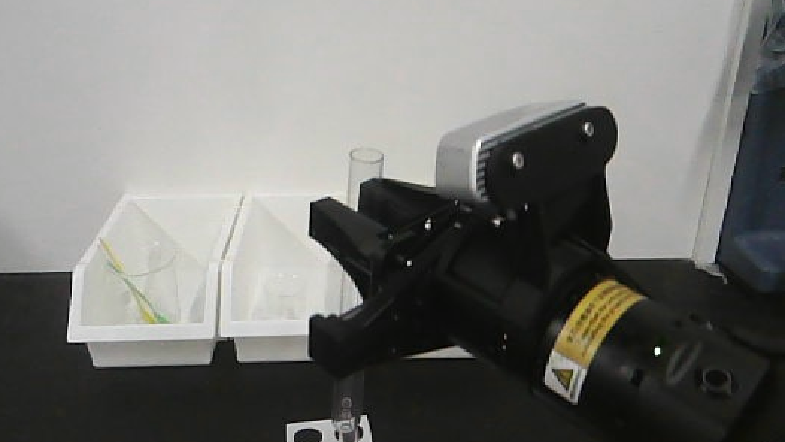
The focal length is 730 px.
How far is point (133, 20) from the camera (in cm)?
88.2
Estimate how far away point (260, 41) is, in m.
0.892
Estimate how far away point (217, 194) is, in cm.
96.5
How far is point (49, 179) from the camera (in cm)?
96.3
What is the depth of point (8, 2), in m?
0.861
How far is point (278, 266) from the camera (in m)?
1.004
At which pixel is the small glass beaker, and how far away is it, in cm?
(285, 291), 94.4 cm
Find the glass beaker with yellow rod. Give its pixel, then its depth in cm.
(149, 271), 98.5 cm
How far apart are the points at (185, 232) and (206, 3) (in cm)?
30.0
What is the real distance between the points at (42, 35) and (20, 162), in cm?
17.4
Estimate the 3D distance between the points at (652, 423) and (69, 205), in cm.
89.7
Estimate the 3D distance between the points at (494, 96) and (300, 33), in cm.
25.4
